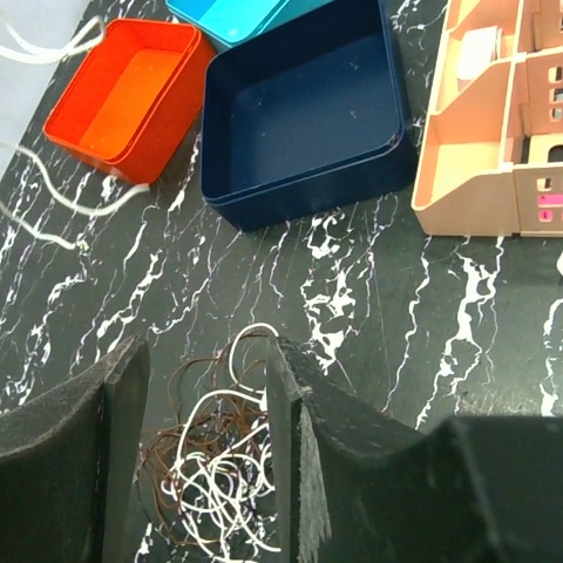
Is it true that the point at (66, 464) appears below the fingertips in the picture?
Yes
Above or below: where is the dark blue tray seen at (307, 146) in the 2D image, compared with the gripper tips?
Above
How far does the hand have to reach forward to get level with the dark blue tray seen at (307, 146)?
33.8 centimeters
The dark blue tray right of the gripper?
Yes
